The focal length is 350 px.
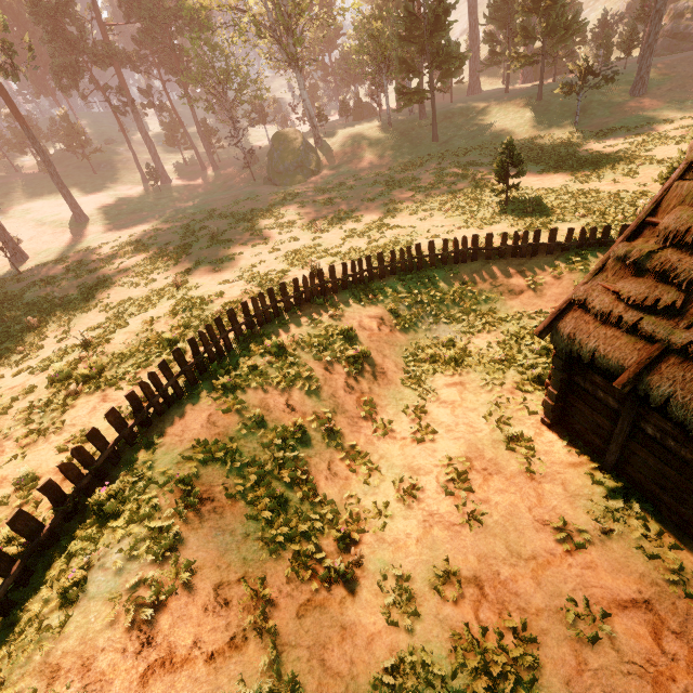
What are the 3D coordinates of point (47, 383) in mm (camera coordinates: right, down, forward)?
(-9896, 1235, 11453)

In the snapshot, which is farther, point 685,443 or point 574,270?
point 574,270

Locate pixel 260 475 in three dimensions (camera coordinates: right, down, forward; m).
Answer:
(-2.17, 3.26, 8.73)

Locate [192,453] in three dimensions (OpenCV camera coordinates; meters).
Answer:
(-3.80, 2.62, 8.52)

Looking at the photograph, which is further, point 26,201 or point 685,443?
point 26,201

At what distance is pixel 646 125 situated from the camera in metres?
26.9

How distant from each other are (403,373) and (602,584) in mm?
7607

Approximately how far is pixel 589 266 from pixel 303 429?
13018 mm

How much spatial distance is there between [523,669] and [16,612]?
8.62 metres

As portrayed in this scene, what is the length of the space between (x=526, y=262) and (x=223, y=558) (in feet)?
51.1

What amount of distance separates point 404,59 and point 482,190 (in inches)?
732

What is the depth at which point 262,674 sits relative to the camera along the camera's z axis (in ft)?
18.9

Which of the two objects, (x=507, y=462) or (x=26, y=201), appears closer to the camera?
(x=507, y=462)

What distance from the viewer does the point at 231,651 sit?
5.79 metres

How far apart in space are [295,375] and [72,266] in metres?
26.2

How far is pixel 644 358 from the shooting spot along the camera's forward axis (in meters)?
6.44

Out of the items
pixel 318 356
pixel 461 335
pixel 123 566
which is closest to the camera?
pixel 123 566

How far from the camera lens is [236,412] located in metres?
10.0

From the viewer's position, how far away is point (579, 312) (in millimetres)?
7785

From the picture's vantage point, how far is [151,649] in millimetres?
5391

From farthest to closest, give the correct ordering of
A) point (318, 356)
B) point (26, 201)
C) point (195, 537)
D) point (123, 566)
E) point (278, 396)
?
point (26, 201)
point (318, 356)
point (278, 396)
point (195, 537)
point (123, 566)

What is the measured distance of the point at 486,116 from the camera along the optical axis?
3675 centimetres

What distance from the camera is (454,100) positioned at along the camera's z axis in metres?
48.6
